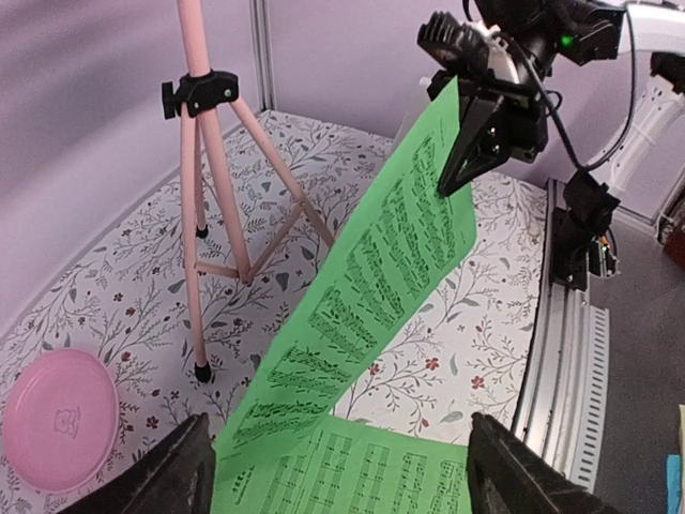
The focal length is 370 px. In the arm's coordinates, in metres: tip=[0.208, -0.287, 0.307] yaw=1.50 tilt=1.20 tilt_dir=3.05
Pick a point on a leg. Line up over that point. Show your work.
Leg: at (203, 372)
Spot straight below the gripper: (327, 504)
Gap right in the image: about -0.148 m
Gap up in the image: about 0.142 m
Image right, in the arm's axes = (cos(yaw), sin(yaw)) = (cos(1.50), sin(1.50)) = (0.071, 0.997)
Image up, in the arm's axes = (-sin(yaw), cos(yaw)) = (-0.997, 0.071)
Move = gap right * image right + gap up * image up = -0.148 * (0.071, 0.997) + 0.142 * (-0.997, 0.071) = (-0.152, -0.137) m
Goal = tip + move = (0.208, -0.287) + (-0.152, -0.137) = (0.056, -0.424) m
Length of the move = sqrt((-0.152)^2 + (-0.137)^2) = 0.205 m
Lined up to begin with (within 0.02 m)? 0.205 >= 0.02, so no
